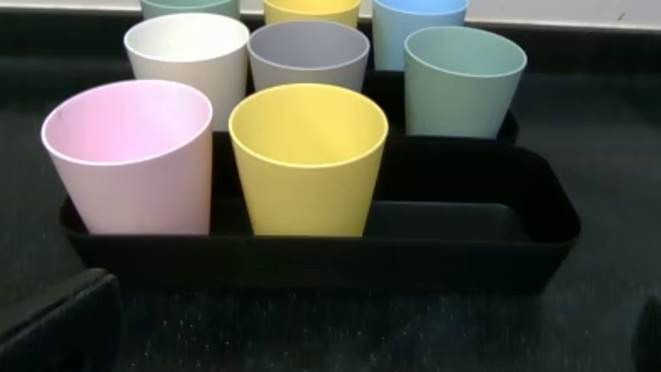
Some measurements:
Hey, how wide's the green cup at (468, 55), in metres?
0.067 m
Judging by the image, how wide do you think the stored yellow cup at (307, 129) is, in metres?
0.066 m
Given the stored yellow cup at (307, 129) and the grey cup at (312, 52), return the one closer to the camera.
The stored yellow cup
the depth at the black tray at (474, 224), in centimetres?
33.4 cm
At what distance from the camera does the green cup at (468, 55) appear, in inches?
14.2 in
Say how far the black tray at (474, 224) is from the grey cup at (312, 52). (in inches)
6.1 in
